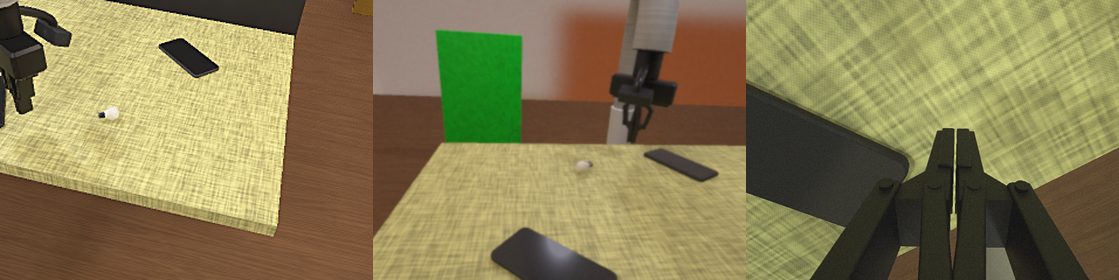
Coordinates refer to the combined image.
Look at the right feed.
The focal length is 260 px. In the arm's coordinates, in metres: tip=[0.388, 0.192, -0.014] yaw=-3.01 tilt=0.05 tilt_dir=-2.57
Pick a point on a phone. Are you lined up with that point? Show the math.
Phone: pixel (778, 148)
Going straight down, the gripper lands at: (953, 115)
Offset right in the image ≈ -0.105 m
Offset up in the image ≈ -0.018 m
Image right, in the arm's axes = (cos(yaw), sin(yaw)) = (cos(-3.01), sin(-3.01)) = (-0.991, -0.131)
Image up, in the arm's axes = (-sin(yaw), cos(yaw)) = (0.131, -0.991)
Move = offset right × image right + offset up × image up = -0.105 × (-0.991, -0.131) + (-0.018) × (0.131, -0.991) = (0.102, 0.032) m
Goal = tip + move = (0.388, 0.192) + (0.102, 0.032) = (0.490, 0.224) m
Distance to move = √(0.102² + 0.032²) = 0.107 m
Lined up (within 0.02 m)? 0.107 ≥ 0.02, so no
